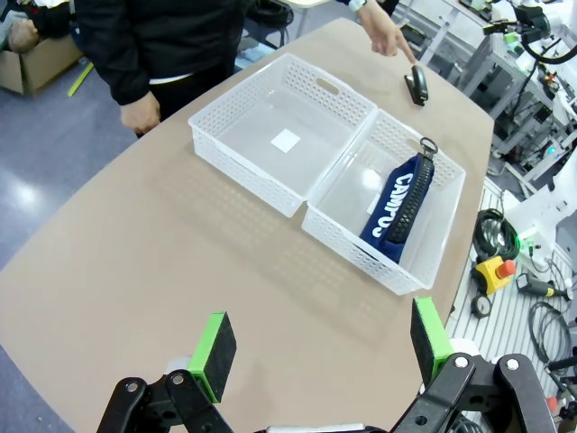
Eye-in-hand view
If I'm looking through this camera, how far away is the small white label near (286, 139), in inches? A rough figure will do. 23 inches
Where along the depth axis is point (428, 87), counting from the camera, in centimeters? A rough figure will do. 83 centimeters
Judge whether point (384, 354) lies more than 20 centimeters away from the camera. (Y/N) Y
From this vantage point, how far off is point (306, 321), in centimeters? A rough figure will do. 44 centimeters
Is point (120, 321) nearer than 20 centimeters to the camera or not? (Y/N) N
